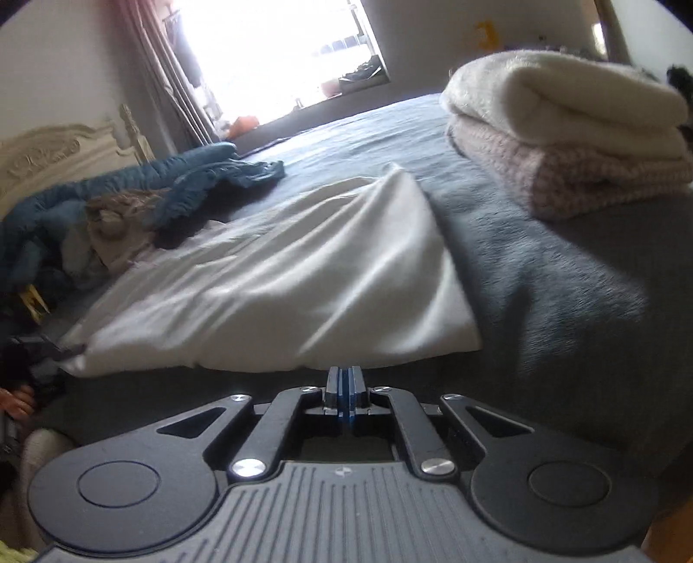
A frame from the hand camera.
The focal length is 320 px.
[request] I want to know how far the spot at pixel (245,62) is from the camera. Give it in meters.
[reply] 2.245
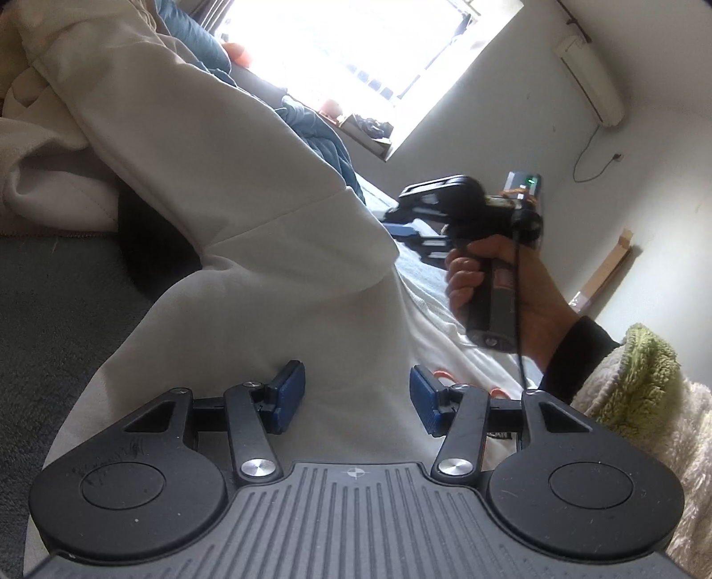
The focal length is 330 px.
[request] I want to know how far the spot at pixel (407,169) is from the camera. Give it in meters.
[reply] 2.030
